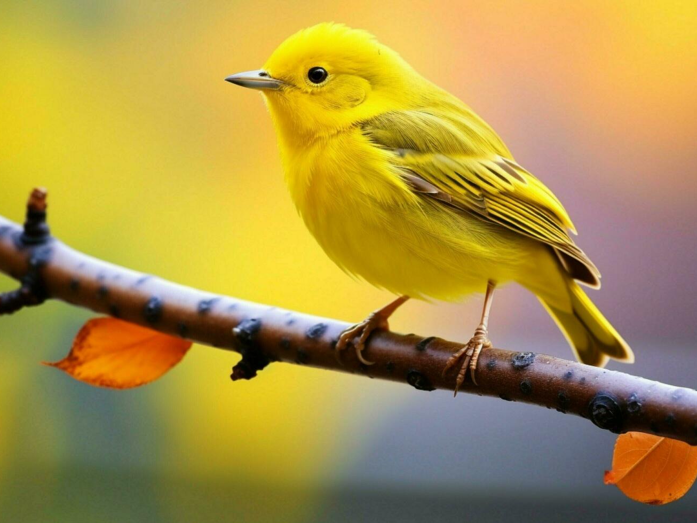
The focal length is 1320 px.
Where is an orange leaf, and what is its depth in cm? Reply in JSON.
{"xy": [120, 354], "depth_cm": 29.9}
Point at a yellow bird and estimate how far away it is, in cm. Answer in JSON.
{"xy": [419, 192], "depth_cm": 32.5}
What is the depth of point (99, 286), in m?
0.300
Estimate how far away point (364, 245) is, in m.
0.313
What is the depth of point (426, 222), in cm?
32.2
